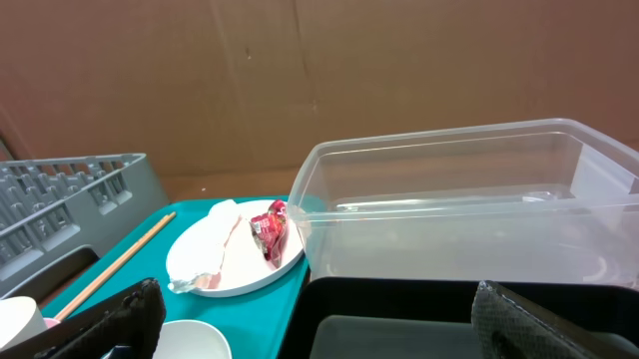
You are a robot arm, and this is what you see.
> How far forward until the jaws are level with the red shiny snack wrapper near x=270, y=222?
305 millimeters
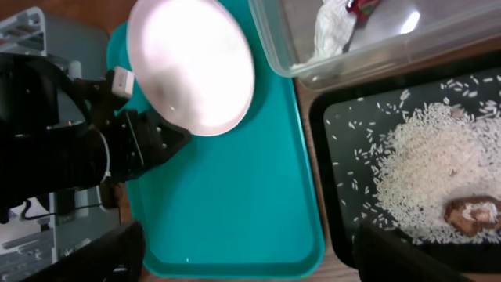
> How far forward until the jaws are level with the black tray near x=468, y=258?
108 millimeters
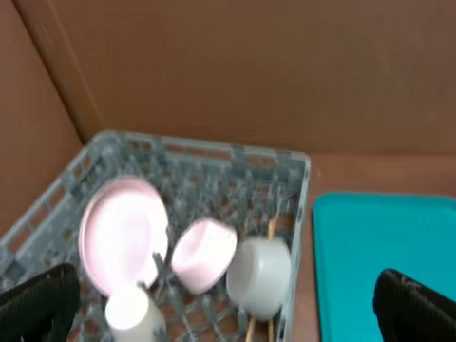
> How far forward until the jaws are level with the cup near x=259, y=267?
247 millimeters
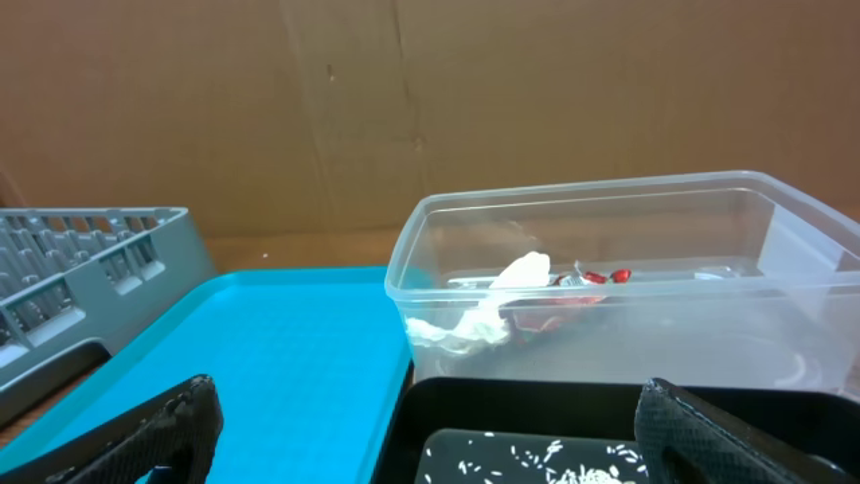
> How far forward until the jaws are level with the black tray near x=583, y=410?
139 millimeters
